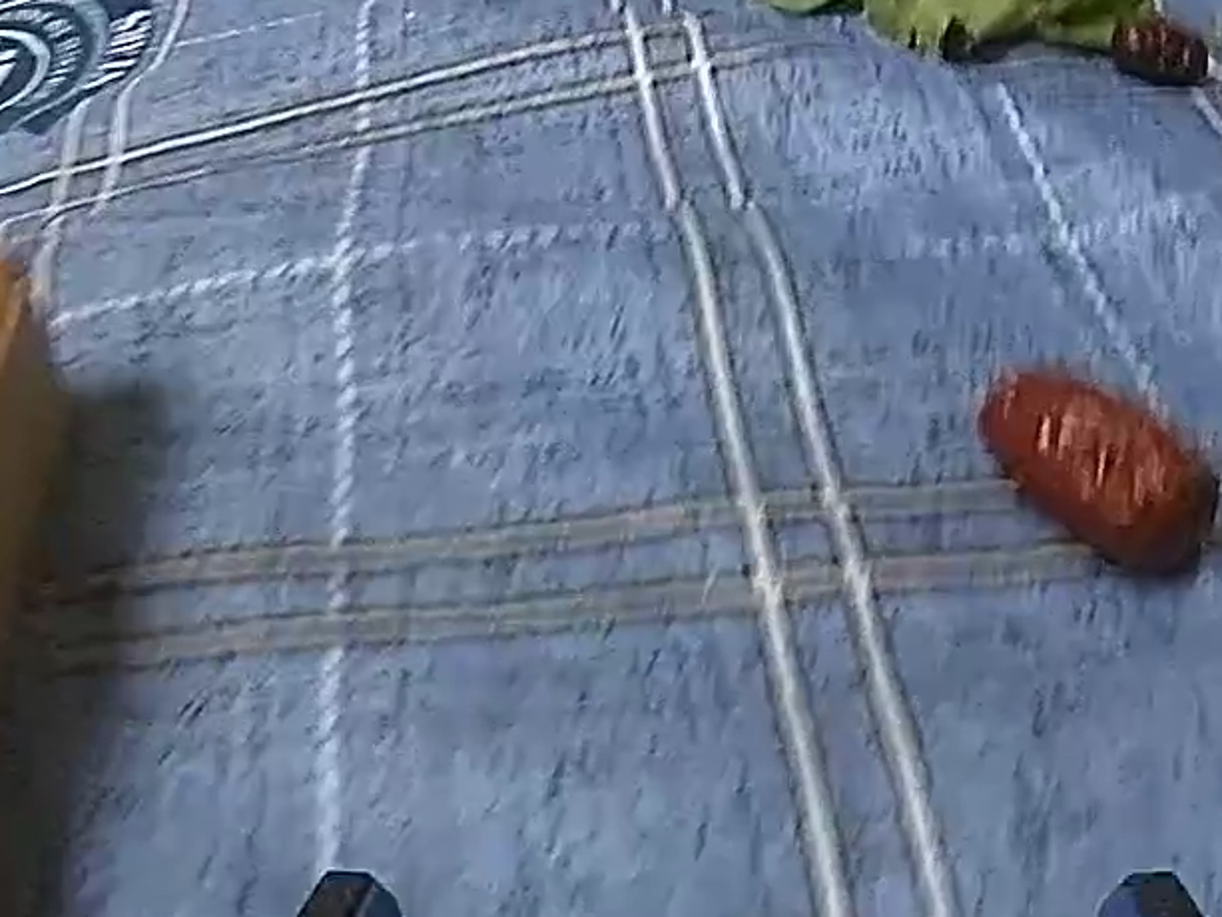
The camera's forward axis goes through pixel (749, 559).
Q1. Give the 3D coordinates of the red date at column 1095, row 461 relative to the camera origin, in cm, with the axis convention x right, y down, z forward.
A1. 5.6, -1.7, 19.4

